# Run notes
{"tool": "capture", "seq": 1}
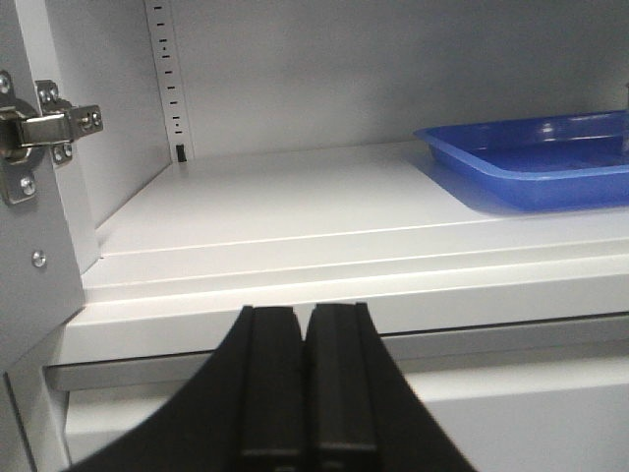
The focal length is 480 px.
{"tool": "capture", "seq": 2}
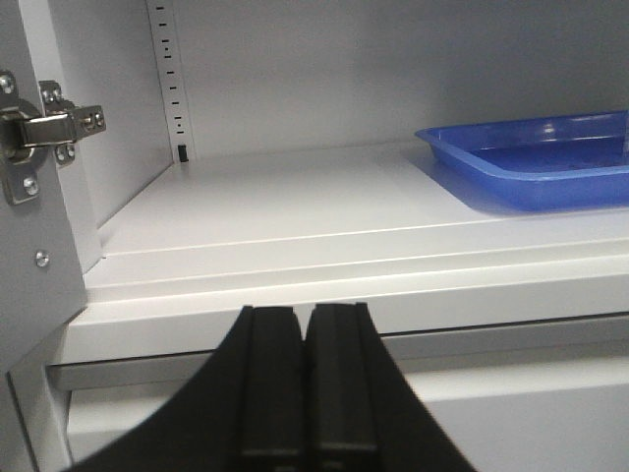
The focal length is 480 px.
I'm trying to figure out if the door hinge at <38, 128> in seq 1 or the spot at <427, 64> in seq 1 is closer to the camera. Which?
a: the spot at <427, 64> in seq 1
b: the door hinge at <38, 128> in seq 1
b
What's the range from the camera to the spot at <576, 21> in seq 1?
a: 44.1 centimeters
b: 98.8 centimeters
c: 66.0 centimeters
c
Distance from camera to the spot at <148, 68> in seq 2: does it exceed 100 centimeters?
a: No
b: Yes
a
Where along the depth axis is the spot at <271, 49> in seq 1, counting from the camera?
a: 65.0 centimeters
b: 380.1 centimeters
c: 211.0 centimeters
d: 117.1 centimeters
a
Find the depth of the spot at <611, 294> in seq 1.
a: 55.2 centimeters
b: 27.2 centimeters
b
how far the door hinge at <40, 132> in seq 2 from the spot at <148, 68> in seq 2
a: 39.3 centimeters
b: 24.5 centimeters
a
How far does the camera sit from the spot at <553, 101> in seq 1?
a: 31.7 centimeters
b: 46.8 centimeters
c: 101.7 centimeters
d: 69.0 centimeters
d
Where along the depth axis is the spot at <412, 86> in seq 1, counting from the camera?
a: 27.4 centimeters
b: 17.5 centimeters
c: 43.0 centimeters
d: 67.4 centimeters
d
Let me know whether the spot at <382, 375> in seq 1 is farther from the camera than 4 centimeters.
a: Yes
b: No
a
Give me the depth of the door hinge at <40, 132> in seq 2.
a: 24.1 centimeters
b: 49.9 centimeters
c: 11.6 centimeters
a
